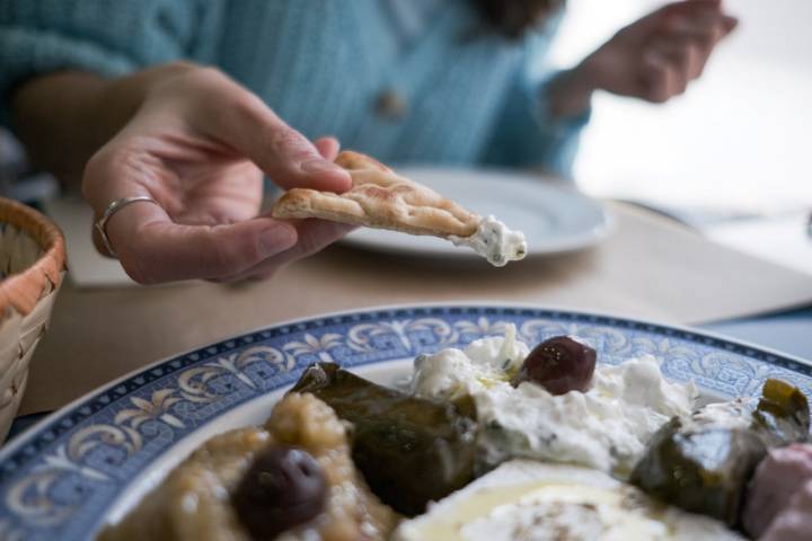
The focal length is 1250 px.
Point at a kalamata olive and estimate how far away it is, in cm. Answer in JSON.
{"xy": [558, 365], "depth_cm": 39.1}
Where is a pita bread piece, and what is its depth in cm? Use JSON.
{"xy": [400, 210], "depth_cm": 39.5}
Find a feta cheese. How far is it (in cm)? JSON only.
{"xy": [552, 416], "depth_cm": 37.8}
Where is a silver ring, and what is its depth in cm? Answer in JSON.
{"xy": [113, 211], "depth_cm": 41.6}
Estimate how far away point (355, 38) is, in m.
0.695
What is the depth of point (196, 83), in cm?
45.5
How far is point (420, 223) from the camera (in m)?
0.393
